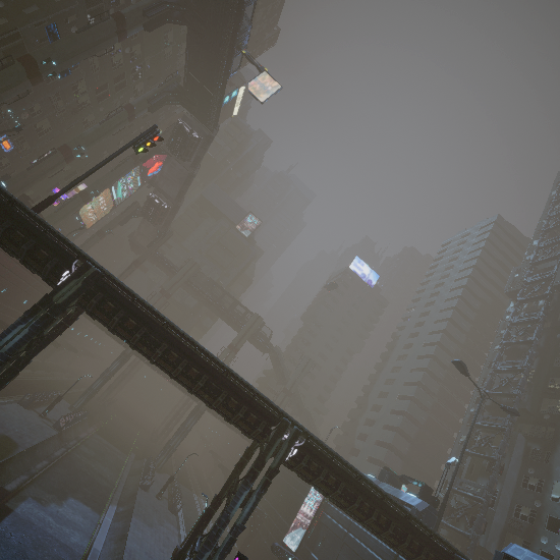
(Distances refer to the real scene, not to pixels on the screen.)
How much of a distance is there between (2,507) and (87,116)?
43495 mm

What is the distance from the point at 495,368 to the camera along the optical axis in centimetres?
4129

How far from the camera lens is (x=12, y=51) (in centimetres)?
3093

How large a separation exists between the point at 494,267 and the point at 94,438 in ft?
265

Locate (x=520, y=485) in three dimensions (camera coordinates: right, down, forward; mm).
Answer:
(24628, 21014, 31421)

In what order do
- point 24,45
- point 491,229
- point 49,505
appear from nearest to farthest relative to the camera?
point 49,505 < point 24,45 < point 491,229

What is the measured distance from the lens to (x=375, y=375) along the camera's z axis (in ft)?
229

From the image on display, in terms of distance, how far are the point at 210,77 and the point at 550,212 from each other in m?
58.5

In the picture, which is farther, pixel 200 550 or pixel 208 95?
pixel 208 95

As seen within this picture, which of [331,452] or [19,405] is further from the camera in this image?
[19,405]

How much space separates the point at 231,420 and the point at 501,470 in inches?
1286

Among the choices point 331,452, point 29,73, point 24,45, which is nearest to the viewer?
point 331,452

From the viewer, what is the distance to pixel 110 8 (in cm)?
3552

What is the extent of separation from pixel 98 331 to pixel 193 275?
3198cm

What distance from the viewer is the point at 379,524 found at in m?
18.1

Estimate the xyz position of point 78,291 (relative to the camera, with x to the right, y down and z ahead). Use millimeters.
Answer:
(-10052, 633, 16804)

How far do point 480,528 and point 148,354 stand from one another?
3516 cm

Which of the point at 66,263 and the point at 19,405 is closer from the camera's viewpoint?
the point at 66,263

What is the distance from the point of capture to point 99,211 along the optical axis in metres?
62.8

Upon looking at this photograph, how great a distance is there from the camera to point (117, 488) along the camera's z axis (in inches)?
1257

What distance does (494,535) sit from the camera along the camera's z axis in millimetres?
29430

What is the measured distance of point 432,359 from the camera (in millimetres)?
57883

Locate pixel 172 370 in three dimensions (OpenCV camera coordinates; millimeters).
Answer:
(-5551, 4720, 17016)
